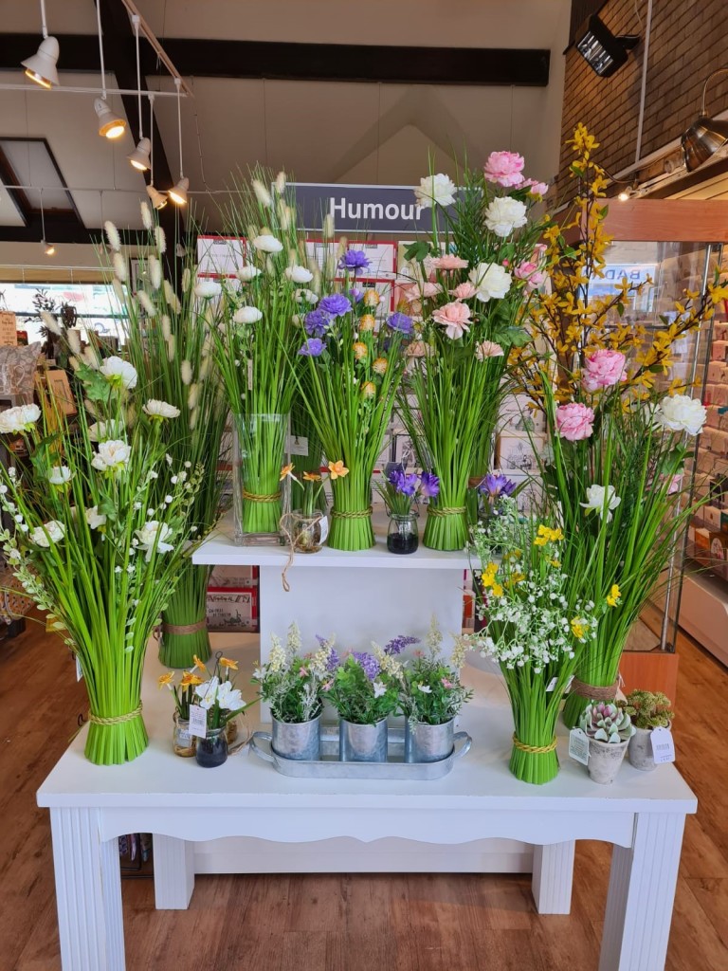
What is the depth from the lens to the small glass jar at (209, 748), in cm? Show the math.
Opposite edges: (211, 729), (211, 768)
Physical span parallel to the image plane ≈ 7.8 cm
Span in pixels = 768 - 729 = 39 px
Focal length ≈ 760 px
Depth = focal length * physical span / span in pixels = 760 * 7.8 / 39 = 152.0 cm
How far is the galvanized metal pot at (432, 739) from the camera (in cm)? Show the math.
Opposite edges: (405, 741), (454, 741)
Physical span parallel to the image plane ≈ 9.7 cm
Span in pixels = 454 - 405 = 49 px
Depth = focal length * physical span / span in pixels = 760 * 9.7 / 49 = 150.4 cm
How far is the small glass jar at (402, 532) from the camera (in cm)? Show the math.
Opposite edges: (402, 514), (402, 555)
Physical span parallel to the image plane ≈ 8.4 cm
Span in pixels = 555 - 514 = 41 px
Depth = focal length * physical span / span in pixels = 760 * 8.4 / 41 = 155.7 cm
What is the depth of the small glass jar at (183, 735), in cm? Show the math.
Opposite edges: (184, 719), (183, 757)
Physical span parallel to the image plane ≈ 8.0 cm
Span in pixels = sqrt((184 - 183)^2 + (757 - 719)^2) = 38 px
Depth = focal length * physical span / span in pixels = 760 * 8.0 / 38 = 160.0 cm
